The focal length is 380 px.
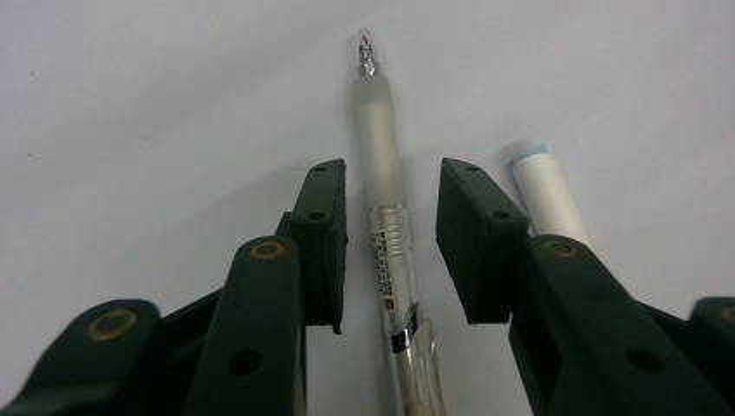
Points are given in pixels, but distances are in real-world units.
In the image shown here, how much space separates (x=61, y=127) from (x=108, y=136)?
0.052 feet

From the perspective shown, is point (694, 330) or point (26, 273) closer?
point (694, 330)

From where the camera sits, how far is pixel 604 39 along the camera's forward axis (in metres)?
0.125

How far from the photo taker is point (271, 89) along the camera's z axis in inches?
4.86

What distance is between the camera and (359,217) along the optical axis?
0.403 feet

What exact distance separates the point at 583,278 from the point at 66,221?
0.148 meters

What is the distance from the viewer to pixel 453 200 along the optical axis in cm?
9.4

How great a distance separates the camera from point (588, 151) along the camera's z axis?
124 mm

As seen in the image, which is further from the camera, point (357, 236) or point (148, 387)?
point (357, 236)

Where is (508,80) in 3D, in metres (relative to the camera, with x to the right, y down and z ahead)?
(0.047, -0.042, 0.124)

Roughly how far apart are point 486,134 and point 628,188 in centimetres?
5.0

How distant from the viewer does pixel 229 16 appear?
124 millimetres

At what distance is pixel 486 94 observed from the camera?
124 mm

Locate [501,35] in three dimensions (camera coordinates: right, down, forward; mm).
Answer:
(45, -58, 125)

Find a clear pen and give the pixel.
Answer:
[382,174]

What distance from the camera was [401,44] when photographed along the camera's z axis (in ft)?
0.408

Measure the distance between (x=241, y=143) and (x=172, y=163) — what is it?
0.078ft
